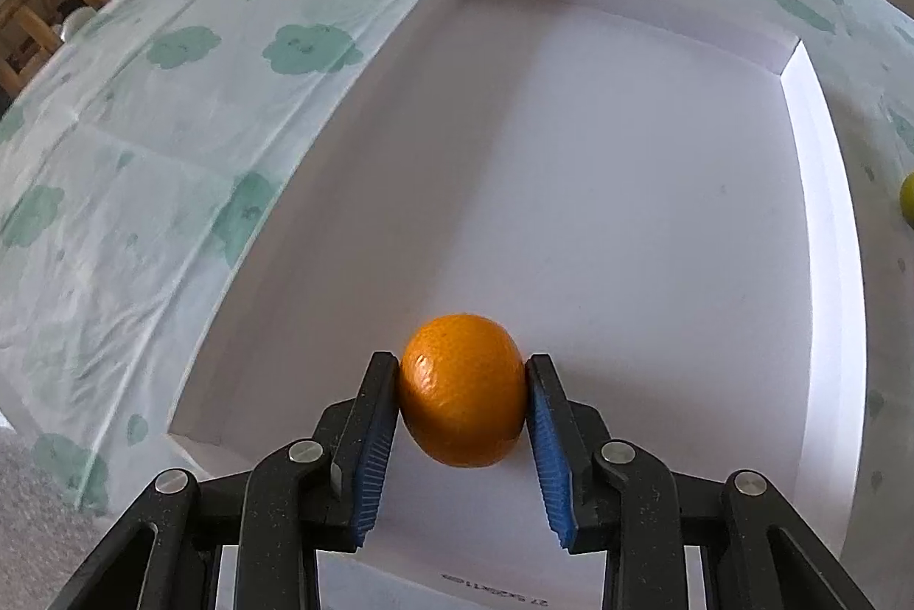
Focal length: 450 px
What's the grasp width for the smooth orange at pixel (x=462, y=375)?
3.0 cm

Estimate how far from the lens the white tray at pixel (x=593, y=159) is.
17.8 cm

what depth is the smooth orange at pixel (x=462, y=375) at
9.9 cm

